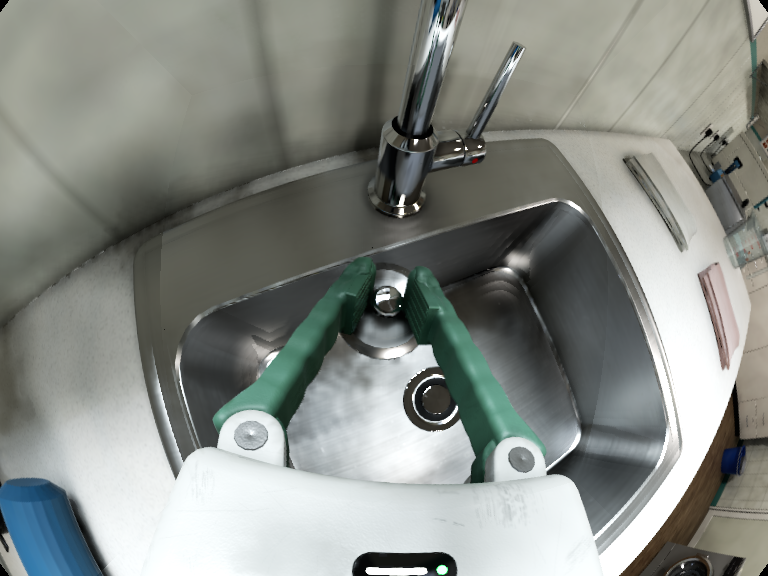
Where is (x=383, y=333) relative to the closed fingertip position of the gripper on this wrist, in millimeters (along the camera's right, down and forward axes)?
(-4, 31, 5)

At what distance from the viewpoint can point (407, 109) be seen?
154 millimetres

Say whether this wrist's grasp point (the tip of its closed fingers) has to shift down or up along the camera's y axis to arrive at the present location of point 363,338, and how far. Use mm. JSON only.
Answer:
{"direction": "down", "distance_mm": 34}

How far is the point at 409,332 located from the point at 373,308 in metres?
0.032

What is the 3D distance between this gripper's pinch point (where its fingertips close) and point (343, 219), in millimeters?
93

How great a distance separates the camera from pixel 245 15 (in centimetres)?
10.2

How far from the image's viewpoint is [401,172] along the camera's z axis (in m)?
0.197

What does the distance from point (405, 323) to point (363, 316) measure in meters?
0.028

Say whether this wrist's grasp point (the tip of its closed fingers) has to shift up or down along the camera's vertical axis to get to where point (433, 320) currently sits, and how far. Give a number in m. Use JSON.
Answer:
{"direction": "down", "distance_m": 0.018}

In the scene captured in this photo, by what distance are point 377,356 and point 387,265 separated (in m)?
0.064

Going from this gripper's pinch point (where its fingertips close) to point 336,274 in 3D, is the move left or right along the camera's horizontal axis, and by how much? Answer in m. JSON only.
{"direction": "left", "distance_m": 0.044}

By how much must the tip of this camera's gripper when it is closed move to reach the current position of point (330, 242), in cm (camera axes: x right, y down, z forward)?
(-4.7, -3.6, 5.4)

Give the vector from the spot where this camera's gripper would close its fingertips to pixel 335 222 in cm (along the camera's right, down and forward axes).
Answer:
(-4.5, -5.5, 6.0)

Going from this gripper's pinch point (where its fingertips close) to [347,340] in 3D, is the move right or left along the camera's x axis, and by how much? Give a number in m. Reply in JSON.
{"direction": "left", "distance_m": 0.027}

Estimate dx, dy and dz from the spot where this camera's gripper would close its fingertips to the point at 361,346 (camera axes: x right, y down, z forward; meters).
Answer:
(-0.018, 0.039, 0.002)

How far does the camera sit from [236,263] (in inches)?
8.49

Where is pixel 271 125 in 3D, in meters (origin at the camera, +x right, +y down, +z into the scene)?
(-0.094, -0.135, 0.198)

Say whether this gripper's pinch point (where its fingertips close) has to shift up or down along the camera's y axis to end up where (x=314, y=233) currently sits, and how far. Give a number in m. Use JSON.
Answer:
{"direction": "up", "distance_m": 0.044}

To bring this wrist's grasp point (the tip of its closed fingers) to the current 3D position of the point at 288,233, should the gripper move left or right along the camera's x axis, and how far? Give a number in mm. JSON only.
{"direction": "left", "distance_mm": 84}

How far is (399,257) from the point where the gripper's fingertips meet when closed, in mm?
88
